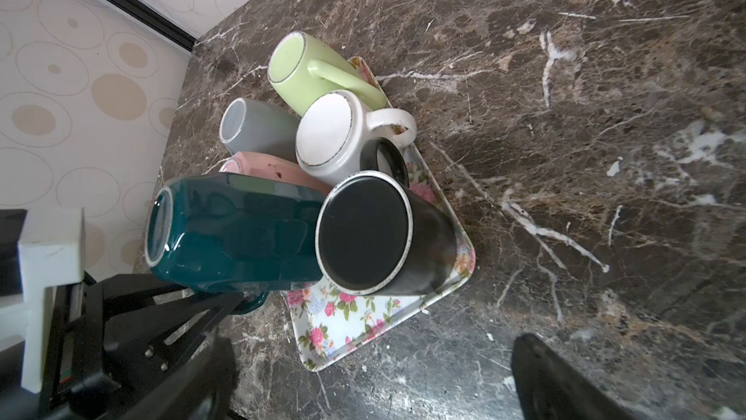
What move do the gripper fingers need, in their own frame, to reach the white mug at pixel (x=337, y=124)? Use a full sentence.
That's 3.1 cm to the left, 1.9 cm up and 19.1 cm forward.
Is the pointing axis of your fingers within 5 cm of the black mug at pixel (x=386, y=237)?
Yes
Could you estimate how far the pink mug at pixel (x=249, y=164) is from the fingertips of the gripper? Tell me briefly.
22.4 cm from the fingertips.
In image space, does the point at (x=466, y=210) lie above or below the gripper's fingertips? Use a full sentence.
The point at (x=466, y=210) appears above the gripper's fingertips in the photo.
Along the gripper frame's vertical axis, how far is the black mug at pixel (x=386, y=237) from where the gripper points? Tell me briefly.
Move 2.1 cm down.
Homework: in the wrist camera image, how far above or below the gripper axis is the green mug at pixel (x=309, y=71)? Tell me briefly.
Should be 5.7 cm up.
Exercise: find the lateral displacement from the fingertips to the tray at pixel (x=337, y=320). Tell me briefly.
3.8 cm to the left.
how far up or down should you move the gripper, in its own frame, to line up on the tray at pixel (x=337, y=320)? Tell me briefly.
It's 16.6 cm down.
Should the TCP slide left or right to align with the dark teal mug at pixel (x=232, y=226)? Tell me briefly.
Left, I think.
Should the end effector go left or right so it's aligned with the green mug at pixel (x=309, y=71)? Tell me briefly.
Going by the photo, left.
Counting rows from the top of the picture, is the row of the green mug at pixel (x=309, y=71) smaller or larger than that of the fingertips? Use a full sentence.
The row number is smaller for the green mug at pixel (x=309, y=71).
